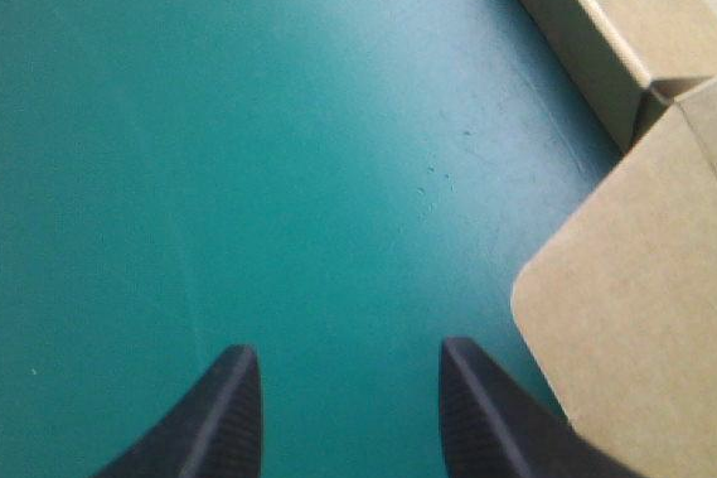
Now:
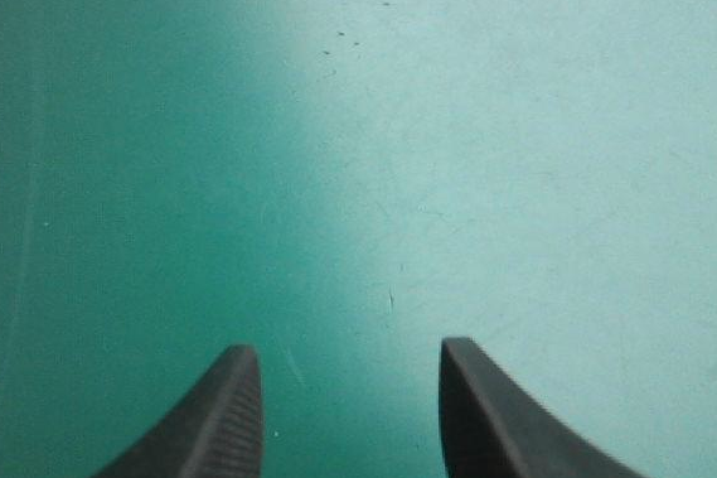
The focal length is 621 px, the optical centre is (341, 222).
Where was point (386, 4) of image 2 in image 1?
[467, 136]
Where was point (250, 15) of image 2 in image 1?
[346, 169]
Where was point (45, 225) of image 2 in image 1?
hidden
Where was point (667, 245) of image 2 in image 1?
out of view
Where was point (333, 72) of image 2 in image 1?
[430, 212]
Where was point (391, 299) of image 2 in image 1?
hidden
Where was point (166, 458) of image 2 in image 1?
on the gripper
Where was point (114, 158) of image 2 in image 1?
[259, 321]
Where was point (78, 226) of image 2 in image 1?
hidden
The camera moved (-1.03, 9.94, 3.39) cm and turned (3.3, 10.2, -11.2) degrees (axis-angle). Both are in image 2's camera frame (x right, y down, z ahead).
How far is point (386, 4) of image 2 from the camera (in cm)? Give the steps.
In image 1: (467, 136)
Lens distortion: small
Corrected for the turn = (467, 136) rotated by (-3.3, -10.2, 11.2) degrees = (365, 188)
Disparity in y = 188 - 4 = 184 px
Pixels from centre = 188 - 222 = -34 px
Depth = (focal length * move down - pixels from centre * move ahead) / disparity = (621 * 9.94 - (-34) * 3.39) / 184 = (6172.74 - (-115.26)) / 184 = 6288 / 184 = 34.2 cm
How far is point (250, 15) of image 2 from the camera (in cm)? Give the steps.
In image 1: (346, 169)
Lens distortion: small
Corrected for the turn = (346, 169) rotated by (-3.3, -10.2, 11.2) degrees = (242, 195)
Disparity in y = 195 - 15 = 180 px
Pixels from centre = 195 - 222 = -27 px
Depth = (focal length * move down - pixels from centre * move ahead) / disparity = (621 * 9.94 - (-27) * 3.39) / 180 = (6172.74 - (-91.53)) / 180 = 6264.27 / 180 = 34.8 cm
